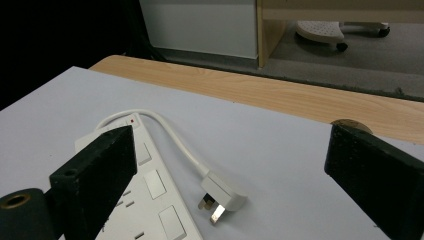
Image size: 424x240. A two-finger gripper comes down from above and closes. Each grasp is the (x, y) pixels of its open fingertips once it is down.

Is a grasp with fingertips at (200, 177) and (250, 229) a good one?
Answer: Yes

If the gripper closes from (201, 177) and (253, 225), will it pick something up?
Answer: Yes

